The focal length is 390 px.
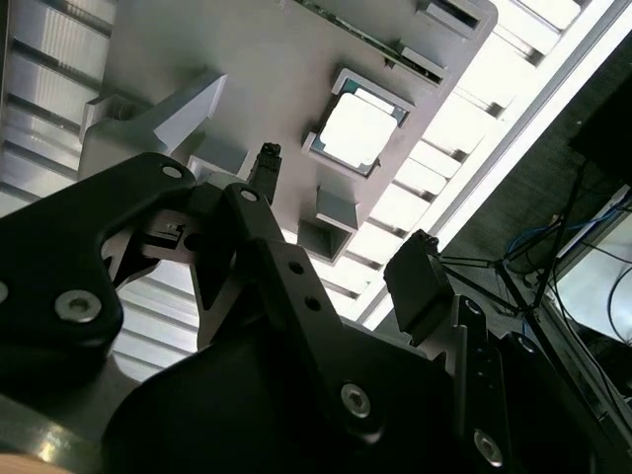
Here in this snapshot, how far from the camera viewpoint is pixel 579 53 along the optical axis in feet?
0.844

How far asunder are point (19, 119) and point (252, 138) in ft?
0.584

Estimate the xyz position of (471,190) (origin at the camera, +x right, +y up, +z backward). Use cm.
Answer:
(12.6, 3.6, -31.4)

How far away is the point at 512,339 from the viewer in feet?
0.357

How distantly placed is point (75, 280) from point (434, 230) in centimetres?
30.8

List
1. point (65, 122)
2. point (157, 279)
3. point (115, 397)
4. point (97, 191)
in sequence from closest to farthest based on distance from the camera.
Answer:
point (115, 397) → point (97, 191) → point (65, 122) → point (157, 279)

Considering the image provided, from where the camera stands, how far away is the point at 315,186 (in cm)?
30.8

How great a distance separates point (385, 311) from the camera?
15.15 inches

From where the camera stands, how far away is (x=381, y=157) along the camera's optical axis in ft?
0.961

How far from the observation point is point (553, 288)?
4.044 ft

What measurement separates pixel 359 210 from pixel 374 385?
256 millimetres

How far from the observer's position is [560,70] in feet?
0.864

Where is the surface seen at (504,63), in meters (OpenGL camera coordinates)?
(0.128, 0.116, -0.262)

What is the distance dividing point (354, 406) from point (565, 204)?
144.1 centimetres

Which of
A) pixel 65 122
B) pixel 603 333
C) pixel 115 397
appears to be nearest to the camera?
pixel 115 397

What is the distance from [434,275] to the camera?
0.430 ft

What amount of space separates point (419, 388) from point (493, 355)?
26 millimetres

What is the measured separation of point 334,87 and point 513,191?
116.0 cm

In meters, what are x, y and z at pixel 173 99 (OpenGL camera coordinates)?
(-0.073, 0.070, -0.201)

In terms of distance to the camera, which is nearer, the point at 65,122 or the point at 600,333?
the point at 65,122

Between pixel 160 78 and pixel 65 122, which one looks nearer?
pixel 160 78

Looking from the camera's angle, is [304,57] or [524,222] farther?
[524,222]

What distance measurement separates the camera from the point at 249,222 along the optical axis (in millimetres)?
99
